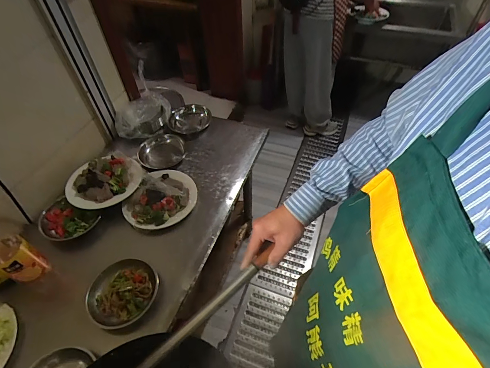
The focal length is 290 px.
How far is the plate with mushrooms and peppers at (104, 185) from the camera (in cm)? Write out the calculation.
Edges: (67, 200), (142, 167)
True size ≈ 27.1 cm
Size in pixels = √((142 − 67)² + (200 − 167)²) = 82 px
Distance = focal length × true size / size in pixels = 290 × 27.1 / 82 = 95.8 cm
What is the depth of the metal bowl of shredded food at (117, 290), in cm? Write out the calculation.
Edges: (94, 322), (150, 266)
True size ≈ 21.2 cm
Size in pixels = √((150 − 94)² + (322 − 266)²) = 79 px
Distance = focal length × true size / size in pixels = 290 × 21.2 / 79 = 77.8 cm
